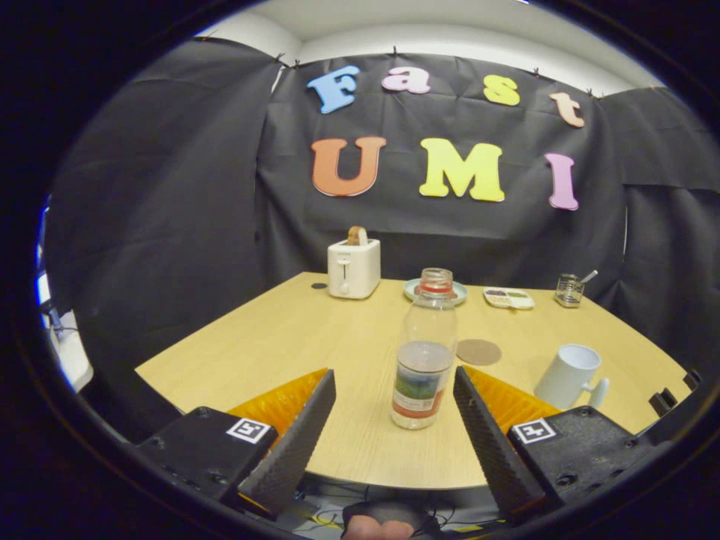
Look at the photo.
how far between the point at x=556, y=265 and the point at x=385, y=437
In centimetres, please.
Answer:
That's roughly 105.8 centimetres.
Compute the depth of the desk at x=298, y=337 in camera coordinates. In centimetres, please.
Answer:
It's 47.5 centimetres away.
Give the depth of the point at x=373, y=220 relative to the camera. In centimetres, please.
Answer:
I'd say 92.9 centimetres.
Find the white cup. Give the pixel, then the depth in centimetres.
Answer:
x=571, y=376, 20.1 centimetres
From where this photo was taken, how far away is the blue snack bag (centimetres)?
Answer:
The camera can't see the blue snack bag from here.
Depth estimate for the bottle, please. In centimetres, please.
Answer:
Approximately 20.1 centimetres.
